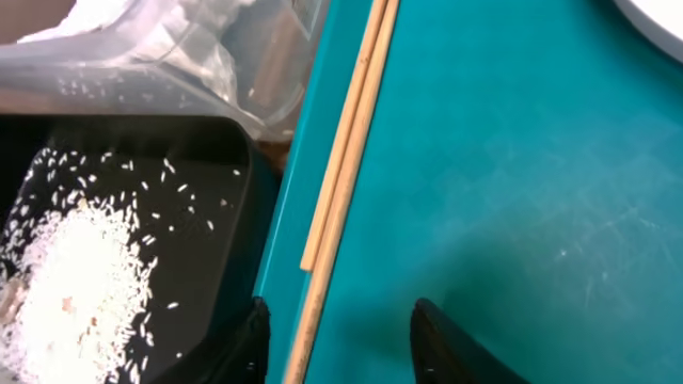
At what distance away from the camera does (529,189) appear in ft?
0.434

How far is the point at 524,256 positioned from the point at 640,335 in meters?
0.039

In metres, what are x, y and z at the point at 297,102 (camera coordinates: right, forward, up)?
(-0.021, 0.176, 0.045)

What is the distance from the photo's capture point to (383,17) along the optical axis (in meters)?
0.177

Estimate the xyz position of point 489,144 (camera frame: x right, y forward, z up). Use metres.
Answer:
(0.063, 0.143, 0.019)

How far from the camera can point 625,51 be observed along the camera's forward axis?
0.134 m

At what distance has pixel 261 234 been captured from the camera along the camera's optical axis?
150 millimetres

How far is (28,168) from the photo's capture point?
276 mm

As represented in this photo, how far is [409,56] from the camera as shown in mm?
169

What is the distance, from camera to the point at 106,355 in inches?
7.34

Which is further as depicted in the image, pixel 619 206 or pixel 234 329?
pixel 619 206

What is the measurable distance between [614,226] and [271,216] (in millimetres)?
131

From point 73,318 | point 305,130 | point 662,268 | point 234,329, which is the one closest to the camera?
point 234,329

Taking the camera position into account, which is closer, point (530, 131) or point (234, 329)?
point (234, 329)

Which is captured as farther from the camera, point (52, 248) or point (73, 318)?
point (52, 248)

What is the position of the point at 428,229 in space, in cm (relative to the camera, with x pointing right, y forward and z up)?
(3.7, 14.3, -1.6)

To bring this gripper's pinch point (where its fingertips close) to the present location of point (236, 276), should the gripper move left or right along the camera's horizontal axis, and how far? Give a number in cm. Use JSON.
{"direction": "left", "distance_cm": 4.1}

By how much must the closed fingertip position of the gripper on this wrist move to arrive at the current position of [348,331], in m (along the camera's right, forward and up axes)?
(0.004, 0.048, -0.023)

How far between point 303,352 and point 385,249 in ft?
0.179

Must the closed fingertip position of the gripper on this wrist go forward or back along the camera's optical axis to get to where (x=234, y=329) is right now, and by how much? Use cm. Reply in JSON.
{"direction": "back", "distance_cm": 2.2}

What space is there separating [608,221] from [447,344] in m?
0.092

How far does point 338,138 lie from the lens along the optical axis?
163mm

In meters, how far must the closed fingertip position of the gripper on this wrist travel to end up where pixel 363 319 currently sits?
0.052

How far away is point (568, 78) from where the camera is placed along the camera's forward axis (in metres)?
0.139

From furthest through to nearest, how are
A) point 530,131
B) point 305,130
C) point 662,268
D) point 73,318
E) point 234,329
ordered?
point 73,318 → point 305,130 → point 530,131 → point 662,268 → point 234,329

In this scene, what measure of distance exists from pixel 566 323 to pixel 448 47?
0.125 meters

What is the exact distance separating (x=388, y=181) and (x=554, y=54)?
0.087 m
